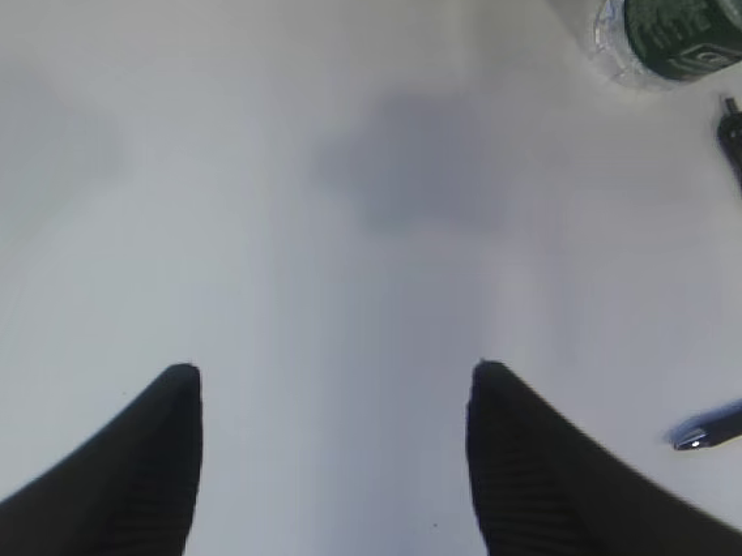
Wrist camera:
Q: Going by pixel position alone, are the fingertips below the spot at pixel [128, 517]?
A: No.
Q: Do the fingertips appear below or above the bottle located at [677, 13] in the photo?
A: The fingertips appear below the bottle located at [677, 13] in the photo.
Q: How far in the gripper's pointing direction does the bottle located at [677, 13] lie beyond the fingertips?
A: 17.8 centimeters more.
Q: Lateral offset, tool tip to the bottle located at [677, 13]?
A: Close to 13.9 centimeters right.
